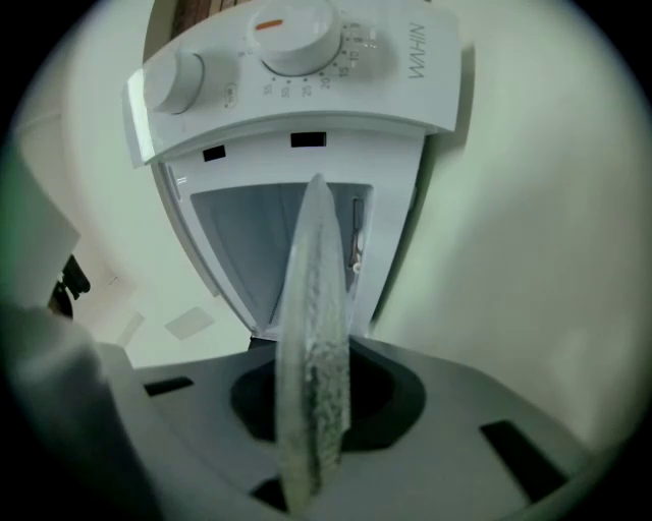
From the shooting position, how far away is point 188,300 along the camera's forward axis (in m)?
0.634

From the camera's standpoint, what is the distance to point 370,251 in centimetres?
15.8

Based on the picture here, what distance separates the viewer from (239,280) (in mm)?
229

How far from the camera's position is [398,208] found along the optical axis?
125 mm

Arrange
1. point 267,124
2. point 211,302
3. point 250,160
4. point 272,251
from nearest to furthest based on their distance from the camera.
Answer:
point 267,124 → point 250,160 → point 272,251 → point 211,302

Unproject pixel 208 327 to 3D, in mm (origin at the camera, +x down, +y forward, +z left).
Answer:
(348, 664, 638)

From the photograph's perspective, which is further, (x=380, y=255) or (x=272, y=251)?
(x=272, y=251)

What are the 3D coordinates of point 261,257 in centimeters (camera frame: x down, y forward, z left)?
(-0.9, 29.5, 13.3)

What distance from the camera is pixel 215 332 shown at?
0.651m

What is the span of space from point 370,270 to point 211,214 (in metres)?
0.203

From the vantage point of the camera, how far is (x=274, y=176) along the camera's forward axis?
112mm

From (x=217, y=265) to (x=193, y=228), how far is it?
0.191 feet

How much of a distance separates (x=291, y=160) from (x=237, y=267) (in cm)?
18.7

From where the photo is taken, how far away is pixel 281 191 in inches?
14.20

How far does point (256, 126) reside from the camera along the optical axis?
0.240ft

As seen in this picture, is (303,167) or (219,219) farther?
(219,219)

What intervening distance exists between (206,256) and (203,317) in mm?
763

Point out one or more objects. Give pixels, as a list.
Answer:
- glass turntable plate (312, 336)
